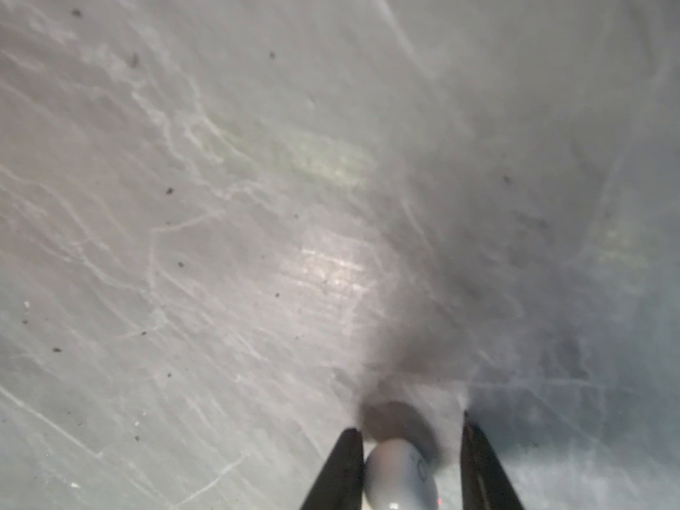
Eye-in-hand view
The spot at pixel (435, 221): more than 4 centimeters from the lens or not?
Yes

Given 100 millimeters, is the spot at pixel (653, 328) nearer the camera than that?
Yes

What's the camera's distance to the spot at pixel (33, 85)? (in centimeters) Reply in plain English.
The distance from the camera to the spot at pixel (33, 85) is 8.6 centimeters.

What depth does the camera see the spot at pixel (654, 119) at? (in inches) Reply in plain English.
In camera coordinates, the spot at pixel (654, 119) has a depth of 2.1 inches.

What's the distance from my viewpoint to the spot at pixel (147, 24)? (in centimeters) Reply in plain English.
The estimated depth of the spot at pixel (147, 24) from the camera is 7.3 centimeters.

